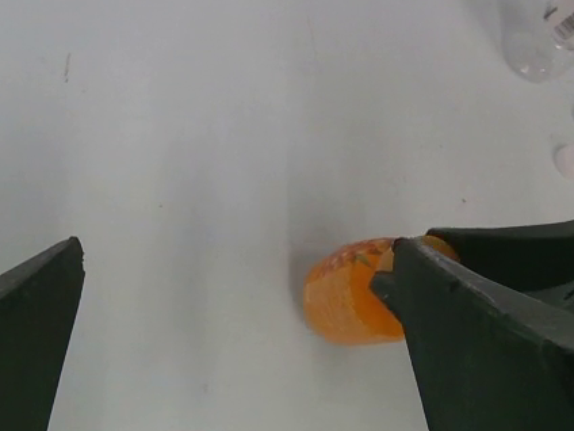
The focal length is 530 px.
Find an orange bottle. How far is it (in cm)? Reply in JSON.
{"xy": [341, 308], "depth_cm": 30.4}
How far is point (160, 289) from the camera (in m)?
0.36
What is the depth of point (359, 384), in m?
0.38
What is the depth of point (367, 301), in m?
0.29
